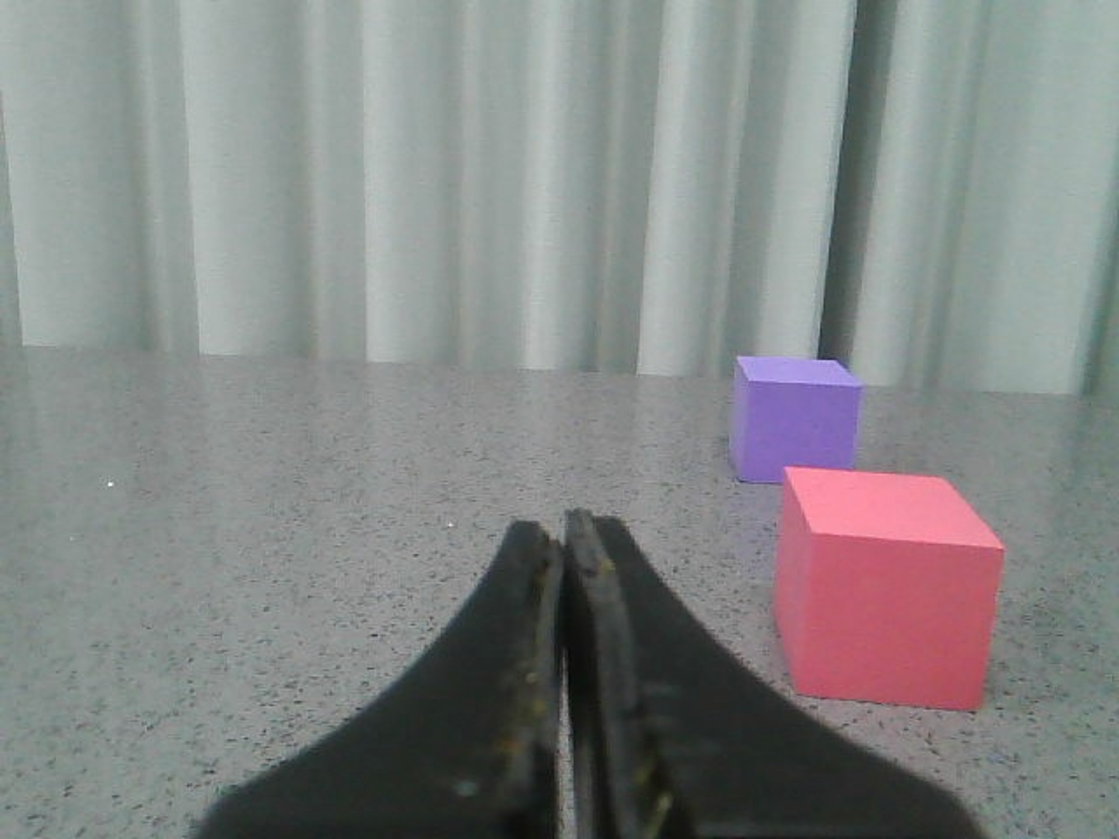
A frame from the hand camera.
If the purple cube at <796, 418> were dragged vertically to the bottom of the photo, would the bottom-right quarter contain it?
yes
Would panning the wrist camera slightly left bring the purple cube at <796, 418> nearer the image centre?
no
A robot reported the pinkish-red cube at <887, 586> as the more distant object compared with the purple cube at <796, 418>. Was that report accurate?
no
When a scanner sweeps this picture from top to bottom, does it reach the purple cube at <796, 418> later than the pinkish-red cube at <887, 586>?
no
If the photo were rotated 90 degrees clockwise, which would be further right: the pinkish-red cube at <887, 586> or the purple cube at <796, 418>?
the purple cube
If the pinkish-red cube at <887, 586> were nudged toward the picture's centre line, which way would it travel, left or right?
left
